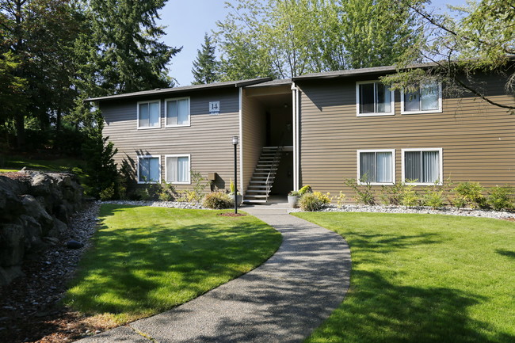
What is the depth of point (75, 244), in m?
6.195
